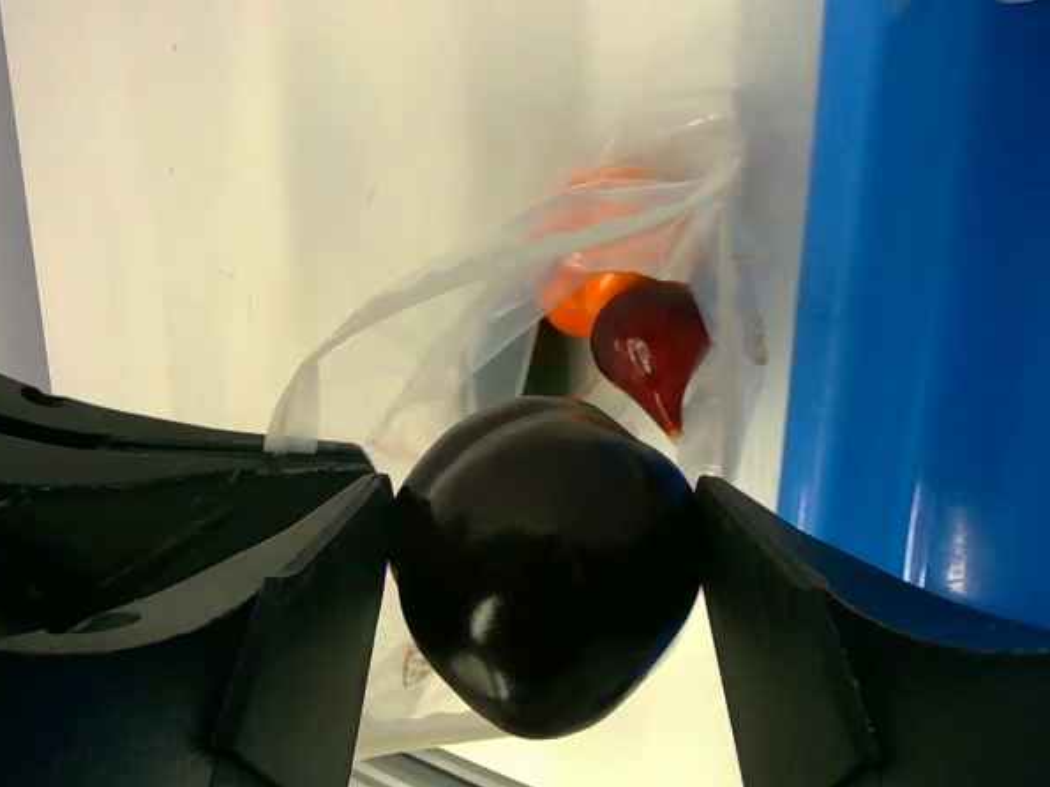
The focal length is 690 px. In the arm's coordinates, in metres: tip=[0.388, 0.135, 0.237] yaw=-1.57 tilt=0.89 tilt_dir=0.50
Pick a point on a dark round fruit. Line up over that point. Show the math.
Dark round fruit: at (540, 562)
Going straight down, the gripper lands at: (542, 491)
Gap right in the picture ≈ 0.016 m
Gap up in the picture ≈ -0.004 m
Picture right, in the arm's axes = (cos(yaw), sin(yaw)) = (cos(-1.57), sin(-1.57)) = (0.001, -1.000)
Picture up, in the arm's axes = (-sin(yaw), cos(yaw)) = (1.000, 0.001)
Move = gap right · picture right + gap up · picture up = 0.016 · (0.001, -1.000) + (-0.004) · (1.000, 0.001) = (-0.004, -0.016) m
New position = tip + move = (0.388, 0.135) + (-0.004, -0.016) = (0.384, 0.119) m
Distance to move = √((-0.004)² + (-0.016)²) = 0.016 m
Lined up to begin with (within 0.02 m)? 0.016 < 0.02, so yes
